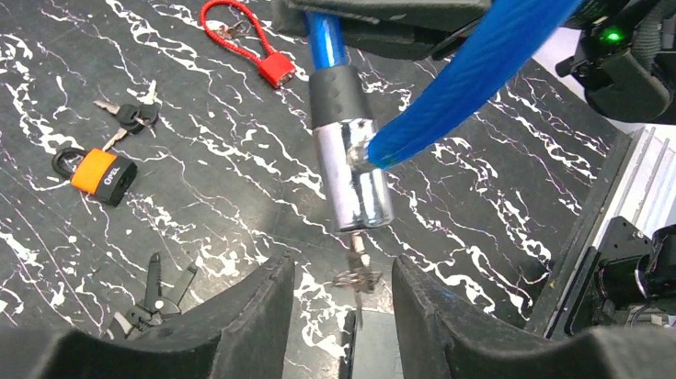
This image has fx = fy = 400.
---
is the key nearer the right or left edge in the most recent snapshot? Left.
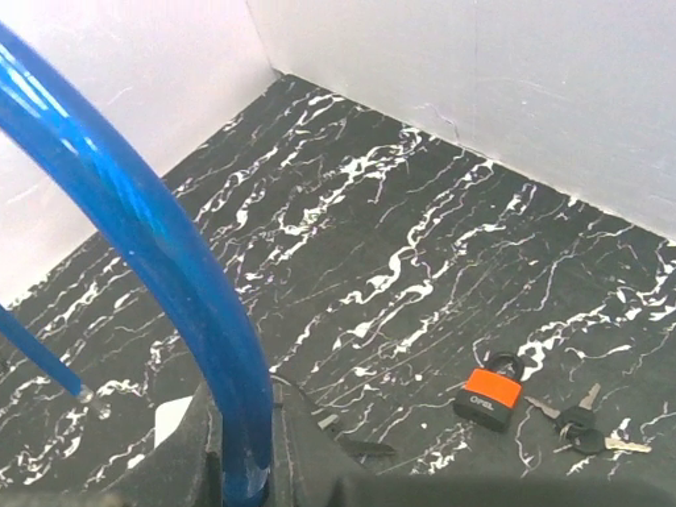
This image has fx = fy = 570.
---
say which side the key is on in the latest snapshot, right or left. Right.
